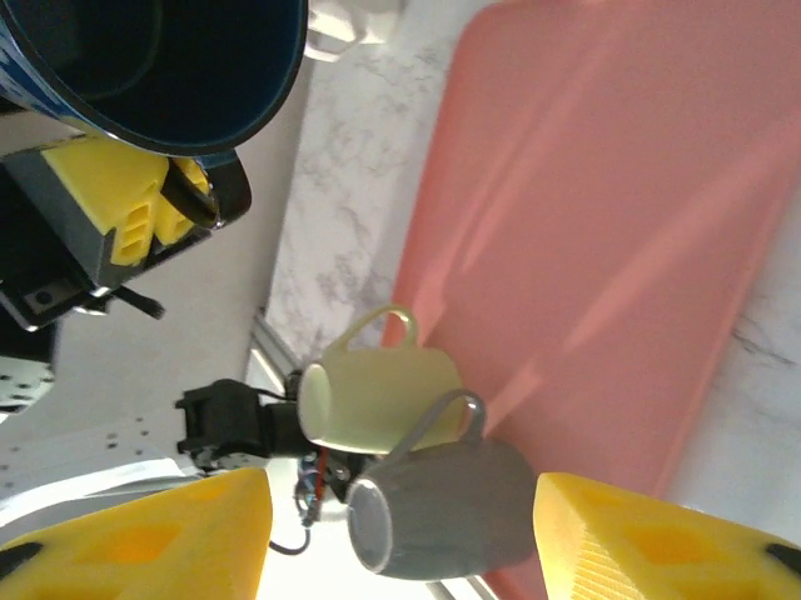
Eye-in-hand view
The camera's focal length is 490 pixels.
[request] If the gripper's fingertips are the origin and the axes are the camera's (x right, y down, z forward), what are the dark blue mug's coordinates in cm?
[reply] (-8.6, -12.3, 9.4)
